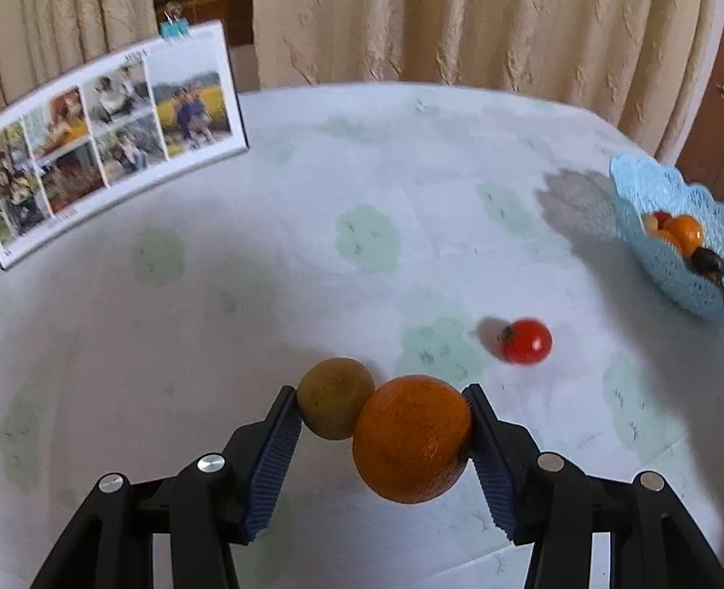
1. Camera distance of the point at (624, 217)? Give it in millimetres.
215 mm.
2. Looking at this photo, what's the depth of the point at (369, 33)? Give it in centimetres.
48.5 cm.
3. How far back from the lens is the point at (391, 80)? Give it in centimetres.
66.7 cm.
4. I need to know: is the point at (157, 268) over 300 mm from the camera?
No.
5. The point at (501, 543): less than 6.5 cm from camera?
No.
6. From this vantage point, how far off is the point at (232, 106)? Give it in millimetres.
307 mm.
